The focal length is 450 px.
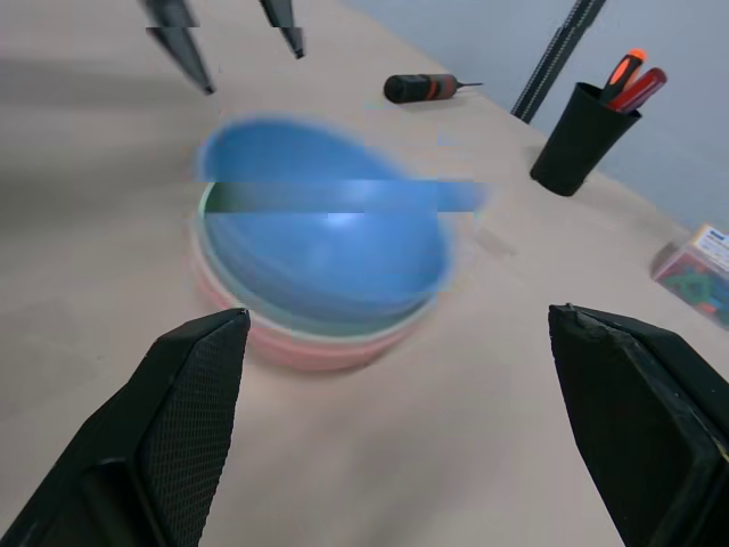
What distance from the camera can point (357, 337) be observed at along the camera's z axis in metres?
0.24

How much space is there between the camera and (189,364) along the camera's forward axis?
0.07m

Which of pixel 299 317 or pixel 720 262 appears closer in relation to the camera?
pixel 299 317

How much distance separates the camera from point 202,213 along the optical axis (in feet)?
0.72

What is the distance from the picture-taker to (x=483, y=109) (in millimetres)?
733

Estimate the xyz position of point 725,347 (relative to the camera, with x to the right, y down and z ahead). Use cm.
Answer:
(37.6, 7.6, 45.5)

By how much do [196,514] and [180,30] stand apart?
0.683ft

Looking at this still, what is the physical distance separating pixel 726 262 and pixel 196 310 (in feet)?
1.65

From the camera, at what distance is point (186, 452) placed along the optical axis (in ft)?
0.22

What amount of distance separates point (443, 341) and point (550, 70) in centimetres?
69.0

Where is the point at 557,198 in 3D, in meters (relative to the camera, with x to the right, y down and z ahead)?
(0.255, -0.095, 0.572)

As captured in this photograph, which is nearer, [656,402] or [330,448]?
[656,402]

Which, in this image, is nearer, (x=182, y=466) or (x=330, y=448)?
(x=182, y=466)

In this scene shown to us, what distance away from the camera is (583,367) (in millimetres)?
84

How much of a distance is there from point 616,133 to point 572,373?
51.5cm

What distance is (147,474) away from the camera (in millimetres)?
57

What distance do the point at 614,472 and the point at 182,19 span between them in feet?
0.76

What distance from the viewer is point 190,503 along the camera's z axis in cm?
6.8

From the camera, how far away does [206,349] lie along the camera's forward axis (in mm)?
78

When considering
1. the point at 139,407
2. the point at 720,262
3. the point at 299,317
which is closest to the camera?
the point at 139,407

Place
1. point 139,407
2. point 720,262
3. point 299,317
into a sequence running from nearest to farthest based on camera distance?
point 139,407 → point 299,317 → point 720,262

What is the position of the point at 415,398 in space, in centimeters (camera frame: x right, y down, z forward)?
(3.5, 7.7, 27.6)
